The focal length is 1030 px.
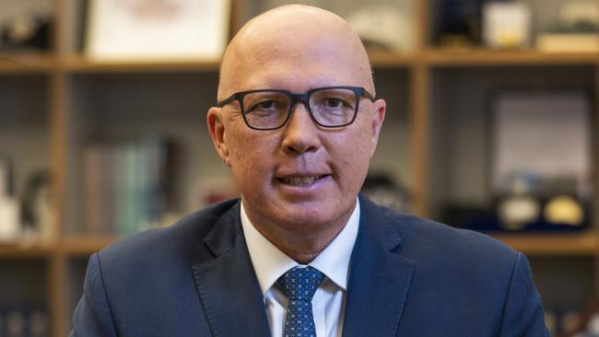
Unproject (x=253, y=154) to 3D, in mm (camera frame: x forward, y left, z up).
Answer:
(1532, 68, 21)

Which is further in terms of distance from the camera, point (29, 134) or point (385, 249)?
point (29, 134)

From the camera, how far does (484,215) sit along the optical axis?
342cm

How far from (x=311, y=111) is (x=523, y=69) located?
2.21 m

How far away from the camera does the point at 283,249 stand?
1.66 metres

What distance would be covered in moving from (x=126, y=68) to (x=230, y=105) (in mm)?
1984

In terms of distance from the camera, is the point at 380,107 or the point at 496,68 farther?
the point at 496,68

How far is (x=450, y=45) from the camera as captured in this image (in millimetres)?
3416

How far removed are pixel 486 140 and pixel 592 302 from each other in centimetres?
66

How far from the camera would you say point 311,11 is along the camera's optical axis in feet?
5.21

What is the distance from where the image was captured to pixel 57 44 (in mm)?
3531

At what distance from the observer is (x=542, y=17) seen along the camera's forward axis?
3.57 meters

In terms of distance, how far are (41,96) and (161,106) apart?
470 millimetres

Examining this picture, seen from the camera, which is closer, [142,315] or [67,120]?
[142,315]

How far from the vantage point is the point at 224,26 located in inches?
139

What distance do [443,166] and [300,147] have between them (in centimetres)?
219

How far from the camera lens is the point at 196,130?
3.78 metres

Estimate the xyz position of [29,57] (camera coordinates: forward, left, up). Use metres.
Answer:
(3.53, 0.92, 0.38)

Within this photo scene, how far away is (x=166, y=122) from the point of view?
12.5 ft

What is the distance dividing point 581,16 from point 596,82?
0.82 feet

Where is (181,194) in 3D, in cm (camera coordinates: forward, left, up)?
(378, 43, -10)
